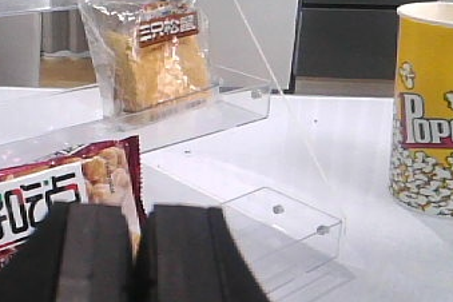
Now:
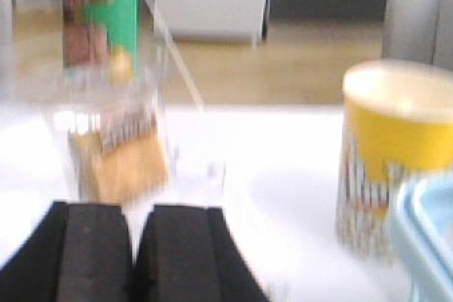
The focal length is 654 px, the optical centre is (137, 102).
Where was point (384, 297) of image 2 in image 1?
[449, 242]
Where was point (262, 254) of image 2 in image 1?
[309, 202]
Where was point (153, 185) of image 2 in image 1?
[193, 95]
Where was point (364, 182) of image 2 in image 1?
[422, 120]
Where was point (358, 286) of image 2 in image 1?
[419, 232]
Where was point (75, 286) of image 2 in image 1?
on the gripper
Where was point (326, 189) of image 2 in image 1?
[375, 153]
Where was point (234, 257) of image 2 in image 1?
on the gripper
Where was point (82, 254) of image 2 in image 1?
on the gripper
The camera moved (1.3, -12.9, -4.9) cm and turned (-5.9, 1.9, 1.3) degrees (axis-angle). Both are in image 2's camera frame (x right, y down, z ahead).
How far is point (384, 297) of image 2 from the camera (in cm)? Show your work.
In image 1: (449, 242)
Lens distortion: small
Corrected for the turn = (449, 242) rotated by (5.9, -1.9, -1.3) degrees = (420, 165)
Disparity in y = 165 - 297 = -132 px
Pixels from centre = 165 - 102 = 63 px
Depth = (focal length * move down - pixels from centre * move ahead) / disparity = (654 * (-12.9) - 63 * (-4.9)) / (-132) = (-8436.6 - (-308.7)) / (-132) = -8127.9 / (-132) = 61.6 cm
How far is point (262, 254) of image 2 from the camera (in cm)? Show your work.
In image 1: (309, 202)
Lens distortion: small
Corrected for the turn = (309, 202) rotated by (5.9, -1.9, -1.3) degrees = (286, 130)
Disparity in y = 130 - 254 = -124 px
Pixels from centre = 130 - 102 = 28 px
Depth = (focal length * move down - pixels from centre * move ahead) / disparity = (654 * (-12.9) - 28 * (-4.9)) / (-124) = (-8436.6 - (-137.2)) / (-124) = -8299.4 / (-124) = 66.9 cm
